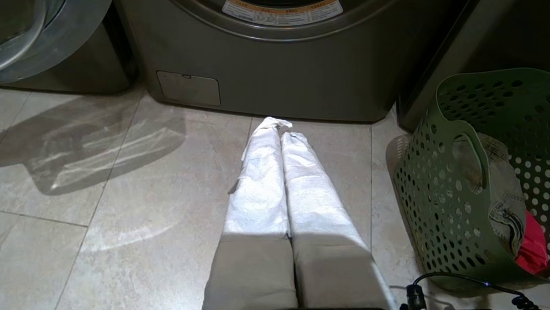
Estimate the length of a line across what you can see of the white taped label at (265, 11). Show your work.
Actual span ≈ 23.9 cm
Edges: (222, 11), (343, 11)
Apparent span = 343 − 222 = 121 px
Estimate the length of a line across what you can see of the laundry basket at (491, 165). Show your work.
Actual span ≈ 38.7 cm
Edges: (491, 72), (491, 282)
Apparent span = 282 − 72 = 210 px
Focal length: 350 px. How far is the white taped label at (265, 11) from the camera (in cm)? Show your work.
Depth = focal length × actual span ÷ apparent span = 350 × 23.9 ÷ 121 = 69.1 cm
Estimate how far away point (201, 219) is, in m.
0.831
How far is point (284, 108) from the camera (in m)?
0.923
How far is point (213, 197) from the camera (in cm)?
85.9
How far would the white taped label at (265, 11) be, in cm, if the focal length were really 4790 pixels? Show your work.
Depth = focal length × actual span ÷ apparent span = 4790 × 23.9 ÷ 121 = 946.1 cm
